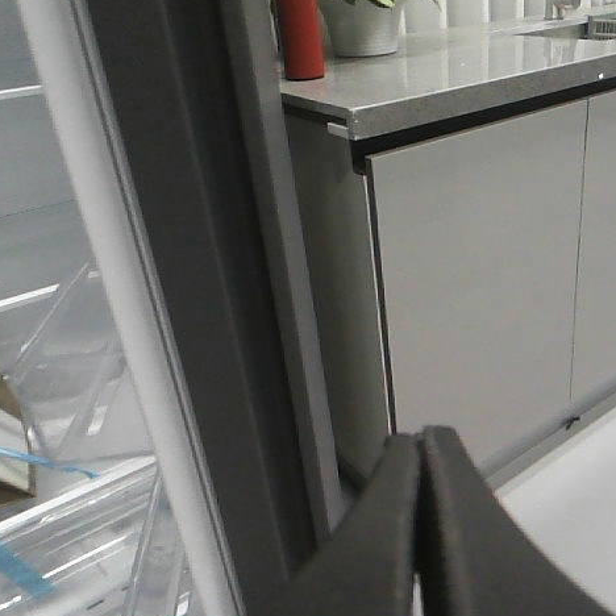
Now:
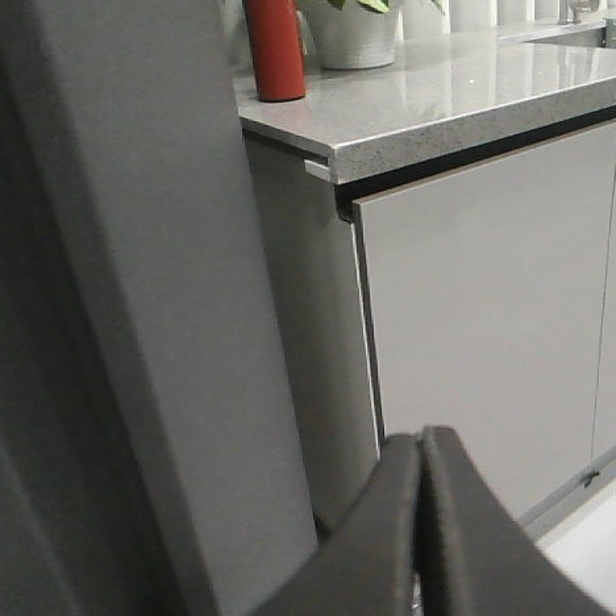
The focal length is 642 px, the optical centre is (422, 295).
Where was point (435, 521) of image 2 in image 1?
on the gripper
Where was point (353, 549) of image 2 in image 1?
on the gripper
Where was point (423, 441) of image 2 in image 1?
on the gripper
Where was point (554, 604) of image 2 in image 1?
on the gripper
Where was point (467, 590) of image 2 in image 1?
on the gripper
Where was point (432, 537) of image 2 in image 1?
on the gripper
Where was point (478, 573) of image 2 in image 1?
on the gripper
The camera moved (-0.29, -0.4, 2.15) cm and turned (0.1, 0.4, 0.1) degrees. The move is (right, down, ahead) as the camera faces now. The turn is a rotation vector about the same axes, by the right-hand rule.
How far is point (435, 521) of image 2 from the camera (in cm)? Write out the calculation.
Same point in image 1: it moves with the camera, so can't triangulate
Depth: about 8.7 cm
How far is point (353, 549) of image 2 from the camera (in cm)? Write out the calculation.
Same point in image 1: it moves with the camera, so can't triangulate
Depth: about 7.7 cm
